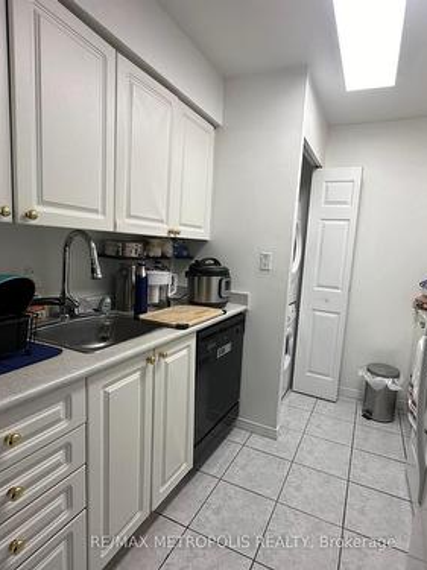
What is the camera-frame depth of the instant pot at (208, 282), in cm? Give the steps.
Edge pixels: (208, 257), (208, 306)
Actual span across the view ≈ 31.3 cm
Span in the image = 306 − 257 = 49 px
Focal length ≈ 310 px
Distance = focal length × actual span ÷ span in the image = 310 × 31.3 ÷ 49 = 198.0 cm
